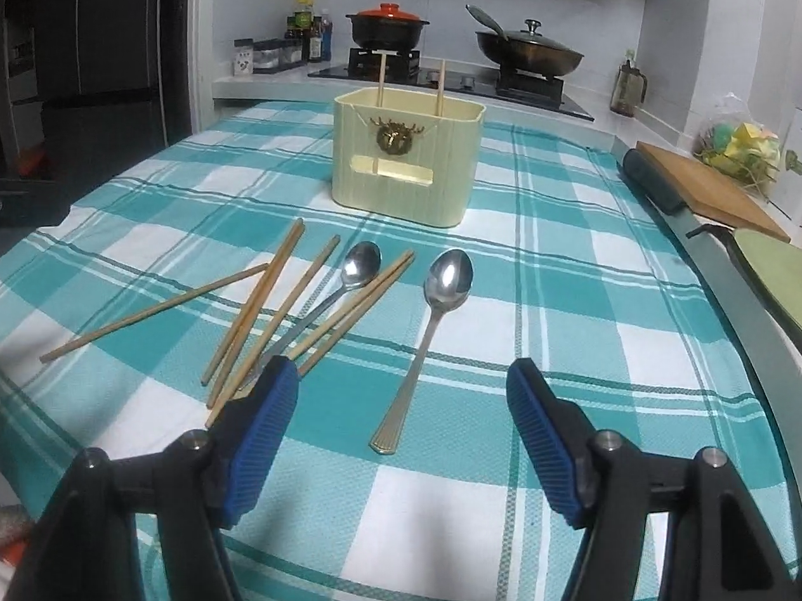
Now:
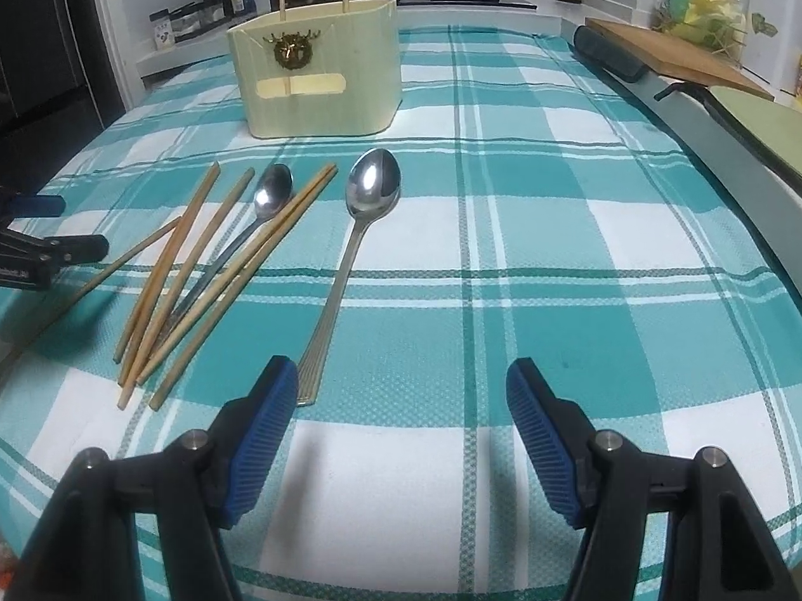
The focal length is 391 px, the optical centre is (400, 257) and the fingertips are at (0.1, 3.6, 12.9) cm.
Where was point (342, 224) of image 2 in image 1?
[421, 309]
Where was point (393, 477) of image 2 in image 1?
[450, 517]
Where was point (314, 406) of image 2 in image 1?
[394, 456]
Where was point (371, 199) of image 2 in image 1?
[447, 293]
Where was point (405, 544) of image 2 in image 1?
[456, 566]
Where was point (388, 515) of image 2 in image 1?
[445, 544]
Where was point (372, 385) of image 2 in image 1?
[441, 445]
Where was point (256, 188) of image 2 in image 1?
[343, 256]
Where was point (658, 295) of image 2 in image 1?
[660, 408]
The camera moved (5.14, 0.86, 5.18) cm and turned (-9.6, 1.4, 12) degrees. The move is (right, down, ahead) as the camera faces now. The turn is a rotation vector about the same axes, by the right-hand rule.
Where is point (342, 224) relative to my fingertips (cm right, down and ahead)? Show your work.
Match in image 1: (421, 309)
Lens distortion: small
Corrected for the turn = (421, 309) rotated by (9.6, -1.4, -12) degrees = (415, 239)
Shift in x = 415 - 342 = 73 px
Pixels from centre = 415 - 400 = 15 px
Depth = (focal length * move right - pixels from centre * move ahead) / shift = (391 * 5.14 - 15 * 5.18) / 73 = (2009.74 - 77.7) / 73 = 1932.04 / 73 = 26.5 cm
Right of the camera = (x - centre x) * depth / focal length = (342 - 400) * 26.5 / 391 = -3.9 cm
Down from the camera = (y - centre y) * depth / focal length = (224 - 257) * 26.5 / 391 = -2.2 cm
Offset = (right, down, depth) - fingertips = (-3.9, -2.2, 26.5) - (0.1, 3.6, 12.9) = (-4.0, -5.8, 13.6) cm
Would closing now pinch that exact spot? no
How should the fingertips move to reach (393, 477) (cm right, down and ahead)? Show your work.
Match in image 1: (450, 517)
Lens distortion: too large to triangulate
Estimated depth: about 14.3 cm
Right of the camera: about -0.3 cm
Down from the camera: about 9.1 cm
Offset = (right, down, depth) - fingertips = (-0.3, 9.1, 14.3) - (0.1, 3.6, 12.9) = (-0.4, 5.5, 1.4) cm
Would closing now pinch that exact spot? no
